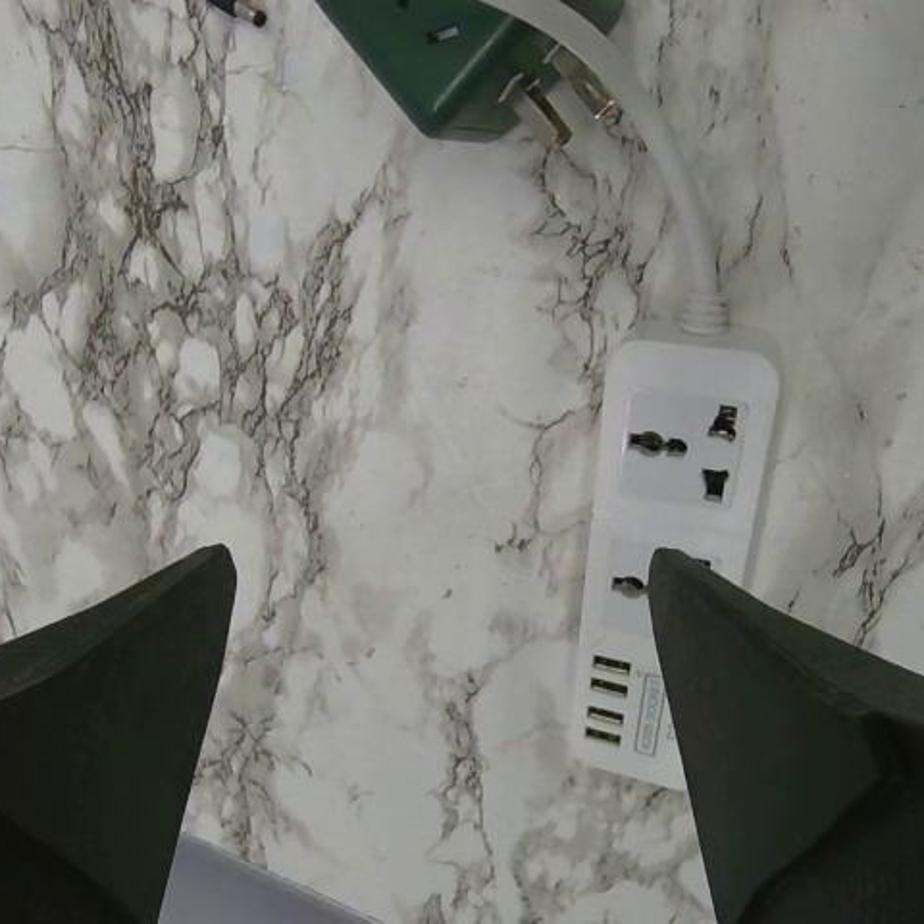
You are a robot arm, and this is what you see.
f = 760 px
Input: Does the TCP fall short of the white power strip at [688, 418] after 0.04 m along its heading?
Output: Yes
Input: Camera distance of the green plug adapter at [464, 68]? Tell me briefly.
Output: In this image, the depth of the green plug adapter at [464, 68] is roughly 0.182 m.
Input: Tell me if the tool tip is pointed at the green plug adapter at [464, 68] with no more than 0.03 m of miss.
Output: No
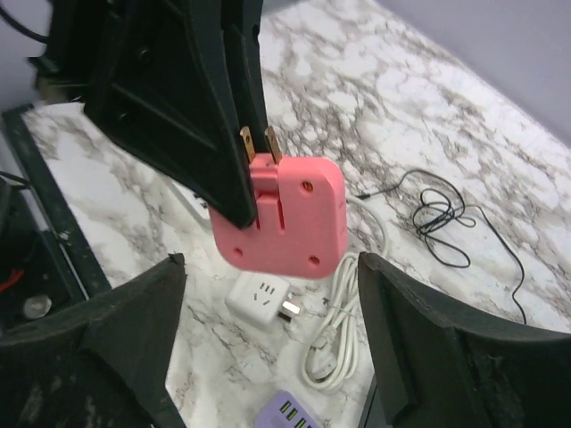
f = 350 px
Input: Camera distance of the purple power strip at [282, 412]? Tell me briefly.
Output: In this image, the depth of the purple power strip at [282, 412] is roughly 0.358 m.
